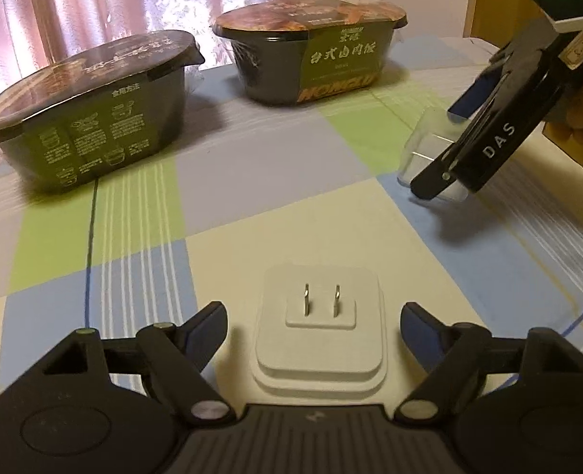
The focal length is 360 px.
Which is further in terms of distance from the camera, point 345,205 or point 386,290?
point 345,205

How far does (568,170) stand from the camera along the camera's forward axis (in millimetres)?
264

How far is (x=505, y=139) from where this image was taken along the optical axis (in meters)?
0.150

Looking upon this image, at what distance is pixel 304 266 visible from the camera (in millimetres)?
211

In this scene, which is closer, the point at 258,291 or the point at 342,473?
the point at 342,473

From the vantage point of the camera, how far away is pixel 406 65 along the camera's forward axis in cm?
40.6

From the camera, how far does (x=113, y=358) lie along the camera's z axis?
0.088m

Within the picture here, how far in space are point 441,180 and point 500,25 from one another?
566 millimetres

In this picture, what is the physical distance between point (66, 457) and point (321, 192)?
0.228 meters

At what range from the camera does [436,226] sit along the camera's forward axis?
0.746ft

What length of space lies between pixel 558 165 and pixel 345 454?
13.64 inches

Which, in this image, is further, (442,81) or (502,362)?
(442,81)

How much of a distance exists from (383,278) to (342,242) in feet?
0.119

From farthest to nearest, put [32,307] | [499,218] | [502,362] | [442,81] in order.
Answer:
[442,81] → [499,218] → [32,307] → [502,362]

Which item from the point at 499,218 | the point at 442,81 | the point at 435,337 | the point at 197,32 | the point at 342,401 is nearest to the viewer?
the point at 435,337

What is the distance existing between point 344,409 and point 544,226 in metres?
0.244

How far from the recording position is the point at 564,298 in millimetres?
181

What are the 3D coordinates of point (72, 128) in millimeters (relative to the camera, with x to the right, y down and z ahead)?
(-167, -79, 224)

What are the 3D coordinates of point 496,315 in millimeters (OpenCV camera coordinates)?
(119, 48, 181)

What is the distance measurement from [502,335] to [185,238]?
0.672 ft

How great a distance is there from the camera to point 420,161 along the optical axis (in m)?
0.253

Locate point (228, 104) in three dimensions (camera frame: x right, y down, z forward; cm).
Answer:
(-6.5, -13.4, 34.4)

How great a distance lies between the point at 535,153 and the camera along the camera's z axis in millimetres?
281
